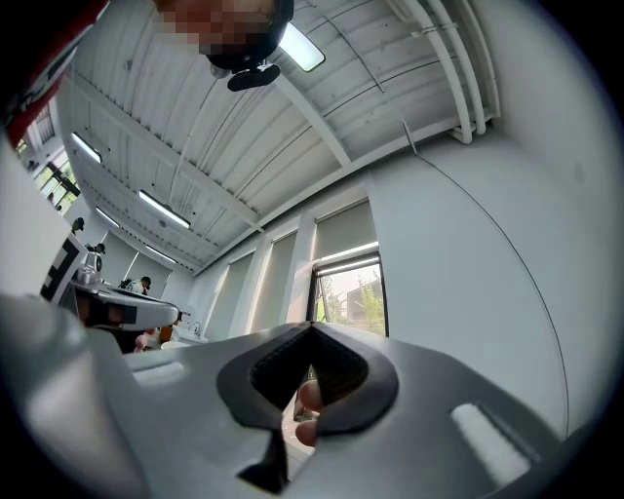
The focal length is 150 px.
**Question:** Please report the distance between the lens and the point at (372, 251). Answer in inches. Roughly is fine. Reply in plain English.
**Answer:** In camera coordinates, the point at (372, 251) has a depth of 46 inches.

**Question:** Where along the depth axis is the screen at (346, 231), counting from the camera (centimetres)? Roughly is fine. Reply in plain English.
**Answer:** The screen at (346, 231) has a depth from the camera of 144 centimetres.

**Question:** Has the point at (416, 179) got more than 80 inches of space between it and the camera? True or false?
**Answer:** false

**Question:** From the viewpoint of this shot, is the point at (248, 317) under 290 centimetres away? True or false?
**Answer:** true

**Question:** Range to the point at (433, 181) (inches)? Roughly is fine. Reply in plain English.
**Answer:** Seen from the camera, the point at (433, 181) lies at a depth of 33 inches.

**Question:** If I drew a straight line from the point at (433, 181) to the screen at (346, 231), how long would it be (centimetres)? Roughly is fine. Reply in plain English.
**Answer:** The 3D distance between the point at (433, 181) and the screen at (346, 231) comes to 86 centimetres.

